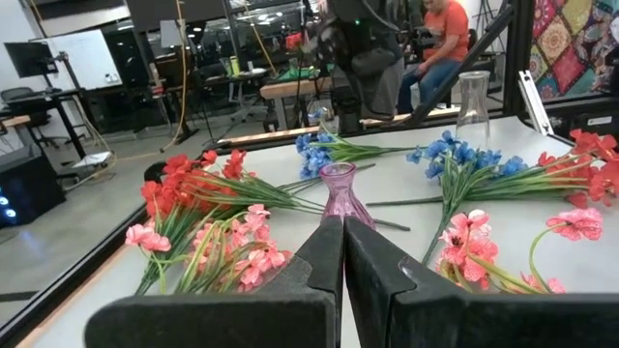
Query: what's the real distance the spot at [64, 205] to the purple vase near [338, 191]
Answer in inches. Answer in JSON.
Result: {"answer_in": 146.0}
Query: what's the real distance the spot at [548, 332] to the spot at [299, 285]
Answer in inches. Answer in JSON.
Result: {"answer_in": 1.5}
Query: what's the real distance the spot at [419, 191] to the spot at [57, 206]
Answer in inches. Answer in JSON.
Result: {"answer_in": 147.3}
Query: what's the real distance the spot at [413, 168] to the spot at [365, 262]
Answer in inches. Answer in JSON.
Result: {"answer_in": 19.7}
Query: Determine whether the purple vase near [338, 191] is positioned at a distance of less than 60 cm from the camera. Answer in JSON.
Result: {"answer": true}
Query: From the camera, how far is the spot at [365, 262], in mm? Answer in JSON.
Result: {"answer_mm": 75}
